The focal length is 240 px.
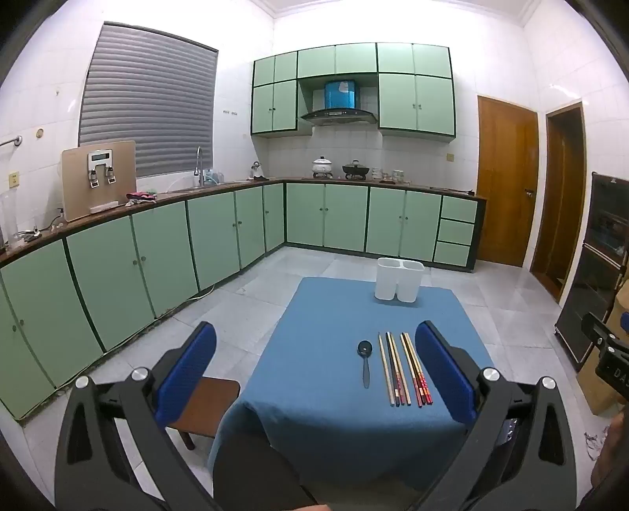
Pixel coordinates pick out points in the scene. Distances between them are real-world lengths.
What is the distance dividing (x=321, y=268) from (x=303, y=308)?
5.111 feet

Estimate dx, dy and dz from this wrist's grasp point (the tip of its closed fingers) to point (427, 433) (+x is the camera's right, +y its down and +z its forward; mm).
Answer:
(207, 290, 194)

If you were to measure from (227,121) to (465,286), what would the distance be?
295.1 centimetres

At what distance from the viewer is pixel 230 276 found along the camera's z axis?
6.769 feet

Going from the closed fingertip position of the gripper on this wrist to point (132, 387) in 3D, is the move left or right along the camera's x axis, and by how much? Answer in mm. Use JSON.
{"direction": "left", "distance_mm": 65}

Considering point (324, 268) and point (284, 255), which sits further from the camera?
point (284, 255)

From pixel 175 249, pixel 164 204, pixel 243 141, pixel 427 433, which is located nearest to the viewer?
pixel 427 433

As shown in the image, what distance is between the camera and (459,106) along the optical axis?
2044 millimetres

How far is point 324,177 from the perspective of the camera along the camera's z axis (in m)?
2.637

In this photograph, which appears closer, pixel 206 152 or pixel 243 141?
pixel 206 152

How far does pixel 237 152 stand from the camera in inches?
98.84

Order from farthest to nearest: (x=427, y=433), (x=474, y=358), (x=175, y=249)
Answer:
(x=175, y=249) → (x=474, y=358) → (x=427, y=433)

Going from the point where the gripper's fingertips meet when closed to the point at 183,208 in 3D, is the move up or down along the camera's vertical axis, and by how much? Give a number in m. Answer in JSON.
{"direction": "up", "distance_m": 0.365}

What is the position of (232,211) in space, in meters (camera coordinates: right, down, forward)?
(-0.684, -0.380, 1.870)

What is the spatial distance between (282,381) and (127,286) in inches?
46.46

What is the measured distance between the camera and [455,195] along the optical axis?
198.2cm

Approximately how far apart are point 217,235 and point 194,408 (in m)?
1.392

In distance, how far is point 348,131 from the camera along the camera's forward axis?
2.657m

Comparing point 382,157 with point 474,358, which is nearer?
point 474,358

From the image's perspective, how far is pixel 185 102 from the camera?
5.373 ft

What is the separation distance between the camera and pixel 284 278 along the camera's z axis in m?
2.060

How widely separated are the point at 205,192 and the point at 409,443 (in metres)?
1.760

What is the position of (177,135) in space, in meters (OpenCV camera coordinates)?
(-1.240, -1.101, 1.695)

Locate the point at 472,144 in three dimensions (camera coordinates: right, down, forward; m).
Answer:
(1.822, -1.320, 2.152)

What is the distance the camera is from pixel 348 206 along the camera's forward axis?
2432mm

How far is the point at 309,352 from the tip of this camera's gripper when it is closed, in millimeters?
452

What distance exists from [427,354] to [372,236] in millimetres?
2423
